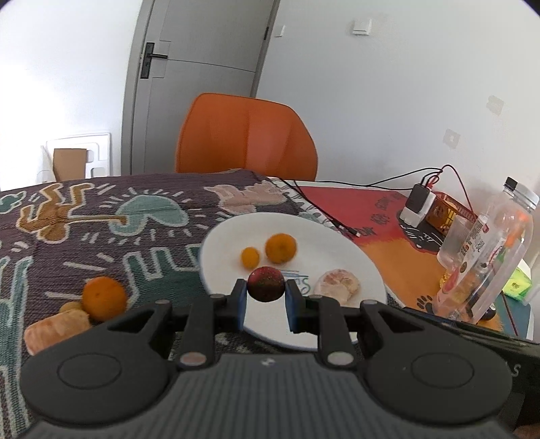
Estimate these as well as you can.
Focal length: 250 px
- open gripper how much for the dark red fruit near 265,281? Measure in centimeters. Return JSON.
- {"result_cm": 2.1}
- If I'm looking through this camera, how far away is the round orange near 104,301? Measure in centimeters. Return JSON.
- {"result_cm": 17.0}
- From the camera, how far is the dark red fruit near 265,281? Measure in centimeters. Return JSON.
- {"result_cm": 13.4}
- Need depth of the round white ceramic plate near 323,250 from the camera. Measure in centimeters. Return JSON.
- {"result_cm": 32.4}
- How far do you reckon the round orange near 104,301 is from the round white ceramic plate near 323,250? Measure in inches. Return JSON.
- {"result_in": 10.3}
